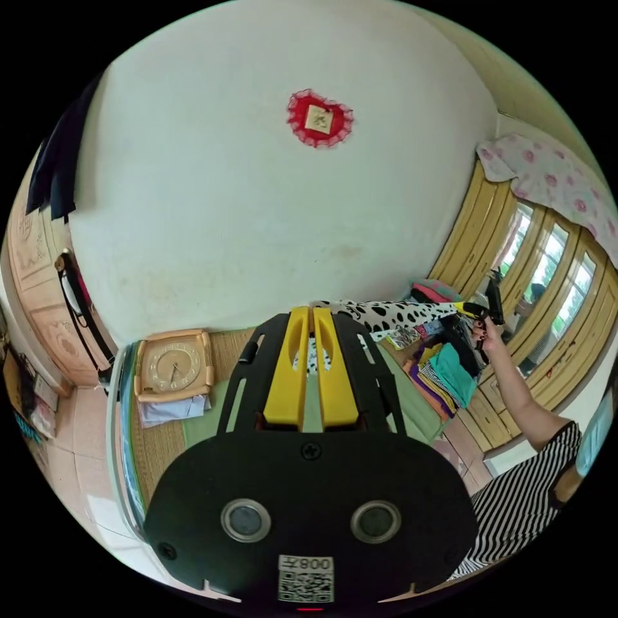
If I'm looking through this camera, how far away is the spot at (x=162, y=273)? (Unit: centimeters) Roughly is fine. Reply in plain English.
The distance from the camera to the spot at (x=162, y=273) is 82 cm.
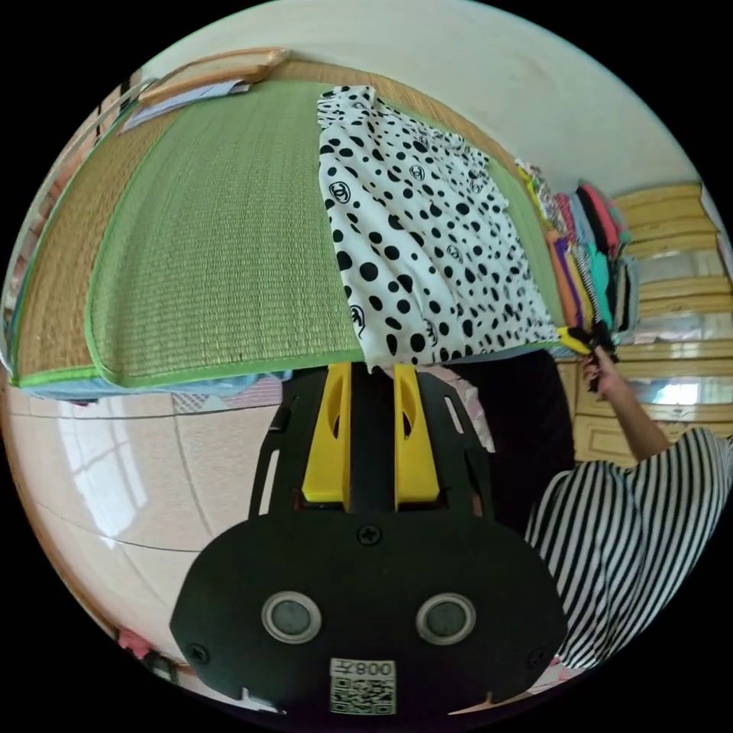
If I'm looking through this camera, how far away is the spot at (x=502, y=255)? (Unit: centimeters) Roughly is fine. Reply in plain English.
The distance from the camera to the spot at (x=502, y=255) is 46 cm.
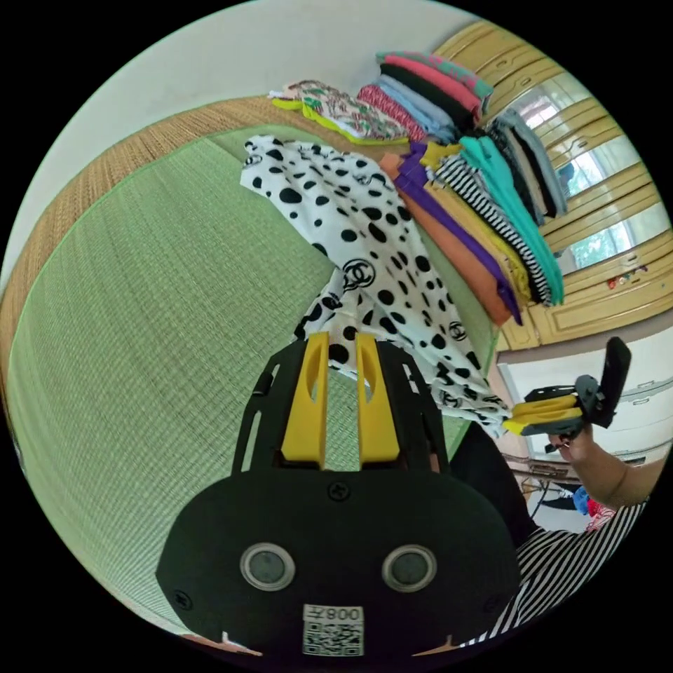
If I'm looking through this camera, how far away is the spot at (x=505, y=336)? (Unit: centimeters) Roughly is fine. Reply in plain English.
The distance from the camera to the spot at (x=505, y=336) is 144 cm.
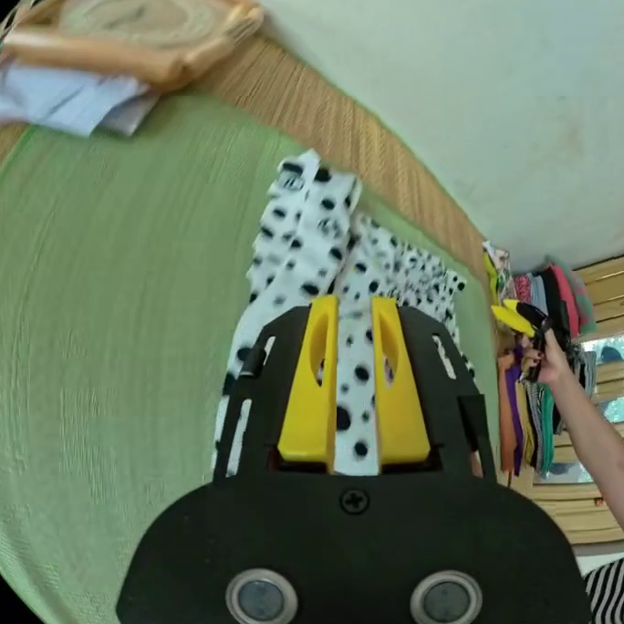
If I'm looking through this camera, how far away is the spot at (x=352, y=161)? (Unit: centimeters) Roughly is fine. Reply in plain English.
The distance from the camera to the spot at (x=352, y=161) is 48 cm.
